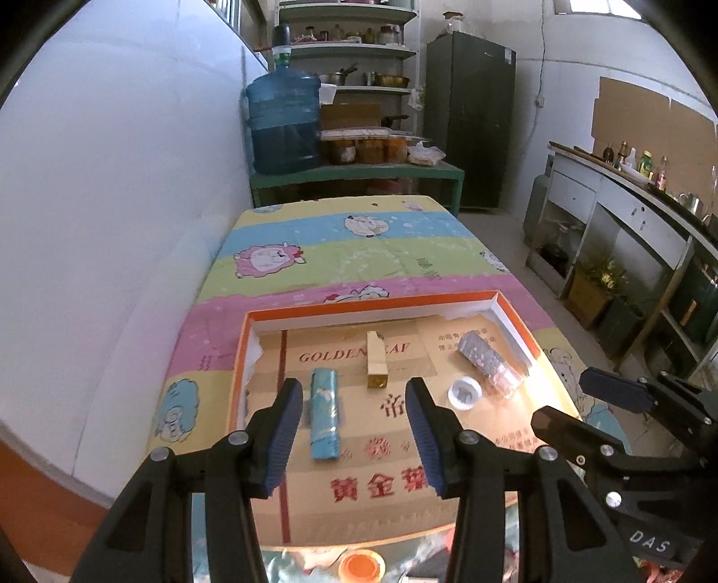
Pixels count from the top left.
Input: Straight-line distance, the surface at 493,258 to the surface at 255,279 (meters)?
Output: 0.395 meters
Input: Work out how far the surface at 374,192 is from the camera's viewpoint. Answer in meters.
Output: 1.525 meters
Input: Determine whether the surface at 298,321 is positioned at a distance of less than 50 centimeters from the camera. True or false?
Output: true
